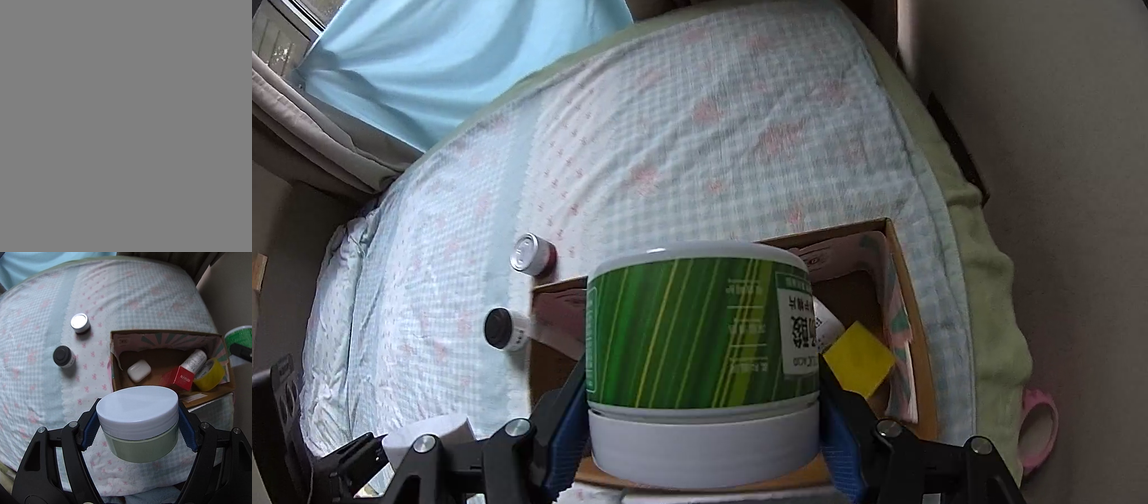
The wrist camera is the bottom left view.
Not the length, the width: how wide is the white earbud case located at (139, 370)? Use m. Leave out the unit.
0.060
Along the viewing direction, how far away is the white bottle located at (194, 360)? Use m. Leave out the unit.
0.300
